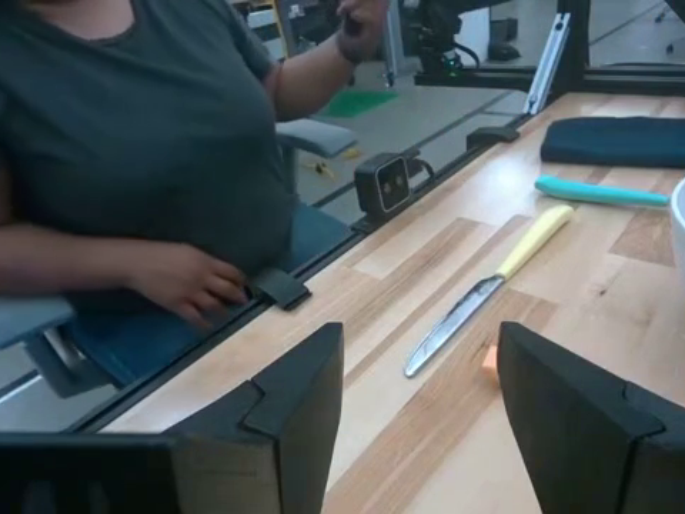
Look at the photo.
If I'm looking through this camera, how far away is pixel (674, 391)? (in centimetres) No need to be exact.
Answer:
23
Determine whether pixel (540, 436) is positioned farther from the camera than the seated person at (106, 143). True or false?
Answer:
false
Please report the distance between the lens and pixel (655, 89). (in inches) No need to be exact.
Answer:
24
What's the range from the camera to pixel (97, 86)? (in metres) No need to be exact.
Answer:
0.43
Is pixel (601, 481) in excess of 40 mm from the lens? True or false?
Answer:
true
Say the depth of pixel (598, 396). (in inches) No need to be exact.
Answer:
3
